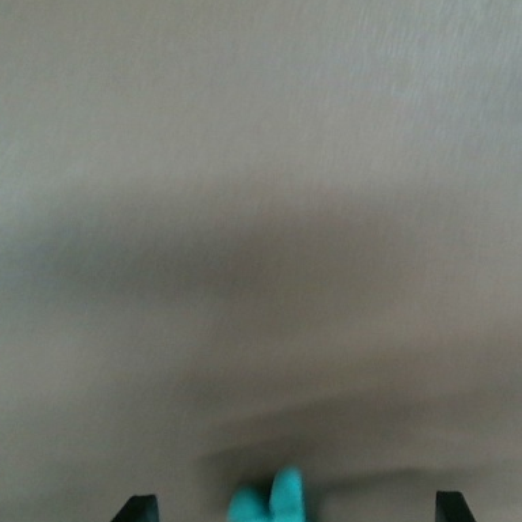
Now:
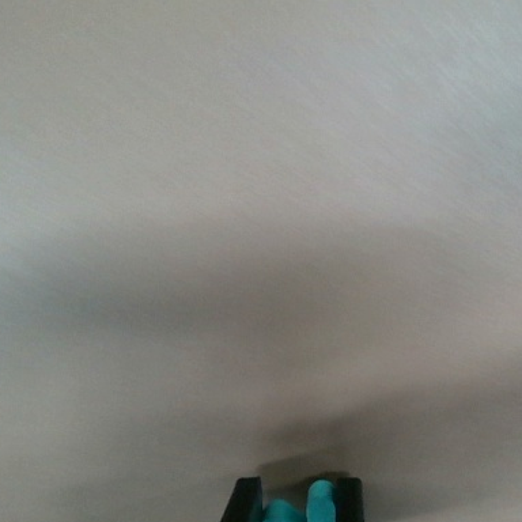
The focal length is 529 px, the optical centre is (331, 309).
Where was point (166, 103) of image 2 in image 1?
[101, 111]
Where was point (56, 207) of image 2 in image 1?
out of view
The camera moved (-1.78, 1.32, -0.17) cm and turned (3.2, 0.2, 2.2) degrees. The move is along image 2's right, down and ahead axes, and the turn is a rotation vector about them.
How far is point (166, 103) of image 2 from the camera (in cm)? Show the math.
Match in image 1: (101, 111)
Lens distortion: small
Without the rotation = (101, 111) rotated by (-3.2, -0.2, -2.2) degrees = (96, 153)
Shift in x = 96 − 166 = -70 px
Pixels from centre = 96 − 331 = -235 px
Depth = (focal length × move right − pixels from centre × move ahead) / shift = (529 × (-1.78) − (-235) × (-0.17)) / (-70) = (-941.62 − 39.95) / (-70) = -981.57 / (-70) = 14.0 cm
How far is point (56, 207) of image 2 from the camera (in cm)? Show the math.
Match in image 1: out of view, so can't triangulate
Depth ≈ 14.5 cm
